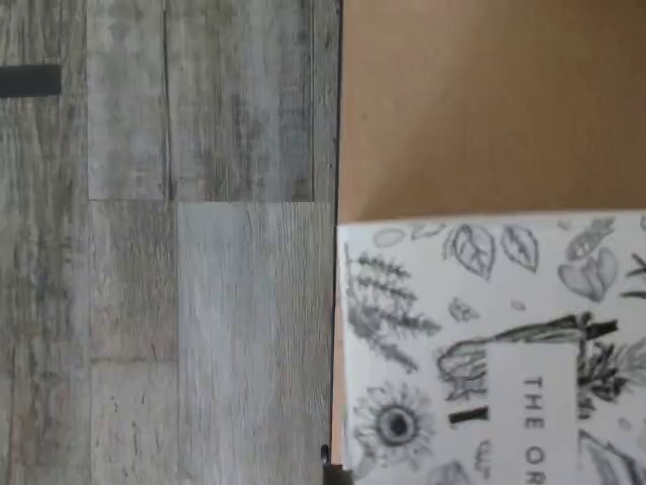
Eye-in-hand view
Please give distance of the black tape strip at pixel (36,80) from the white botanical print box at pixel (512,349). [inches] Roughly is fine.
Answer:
14
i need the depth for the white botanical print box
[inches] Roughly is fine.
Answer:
4
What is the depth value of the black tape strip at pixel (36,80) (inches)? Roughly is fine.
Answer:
14
